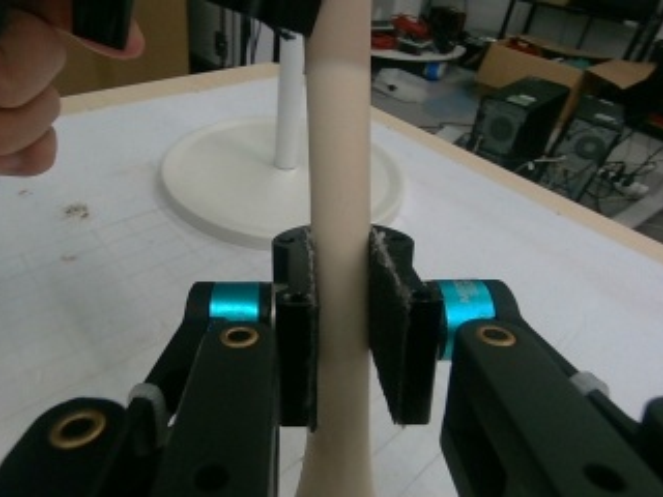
Query: What distance separates pixel [34, 309] from pixel [583, 79] (mm)? Answer in JSON.
Result: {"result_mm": 2605}
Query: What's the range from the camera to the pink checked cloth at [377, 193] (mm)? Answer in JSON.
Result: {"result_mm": null}
Query: Can you measure pixel [628, 25] to the rod at [340, 125] (mm)? Answer in JSON.
Result: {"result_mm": 3195}
Query: closest to cam between pixel [552, 125] and pixel [390, 357]? Answer in JSON.
Result: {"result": "pixel [390, 357]"}
